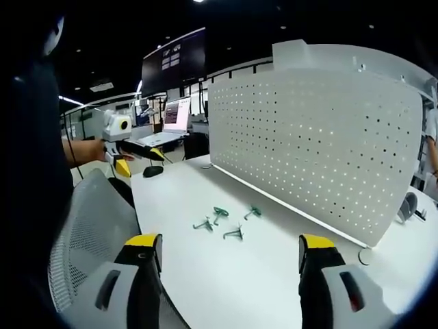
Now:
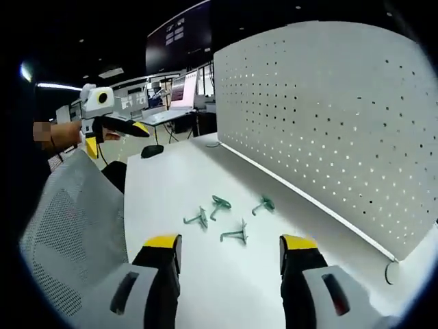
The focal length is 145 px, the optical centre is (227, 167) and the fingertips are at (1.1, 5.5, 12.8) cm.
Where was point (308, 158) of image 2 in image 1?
[293, 179]
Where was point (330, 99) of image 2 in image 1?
[311, 134]
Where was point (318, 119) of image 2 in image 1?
[300, 149]
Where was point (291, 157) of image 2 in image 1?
[278, 179]
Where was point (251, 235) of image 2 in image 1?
[246, 233]
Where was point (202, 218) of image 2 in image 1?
[208, 223]
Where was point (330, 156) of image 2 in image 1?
[309, 177]
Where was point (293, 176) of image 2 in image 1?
[280, 193]
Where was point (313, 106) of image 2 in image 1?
[296, 139]
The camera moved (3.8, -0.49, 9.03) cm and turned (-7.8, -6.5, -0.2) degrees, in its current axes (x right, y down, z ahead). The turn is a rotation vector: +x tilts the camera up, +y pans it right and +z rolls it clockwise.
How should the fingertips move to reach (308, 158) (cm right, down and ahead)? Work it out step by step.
Same point in image 1: (293, 179)
Lens distortion: too large to triangulate
Estimated depth: about 25.9 cm
Right of the camera: about 16.4 cm
Down from the camera: about -1.8 cm
From the fingertips = (right, down, depth) - fingertips = (16.4, -1.8, 25.9) - (1.1, 5.5, 12.8) = (15.3, -7.3, 13.1) cm
Would closing now pinch that exact spot? no
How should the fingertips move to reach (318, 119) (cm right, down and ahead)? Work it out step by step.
Same point in image 1: (300, 149)
Lens distortion: too large to triangulate
Estimated depth: about 21.3 cm
Right of the camera: about 16.3 cm
Down from the camera: about -8.6 cm
From the fingertips = (right, down, depth) - fingertips = (16.3, -8.6, 21.3) - (1.1, 5.5, 12.8) = (15.2, -14.1, 8.5) cm
Would closing now pinch that exact spot? no
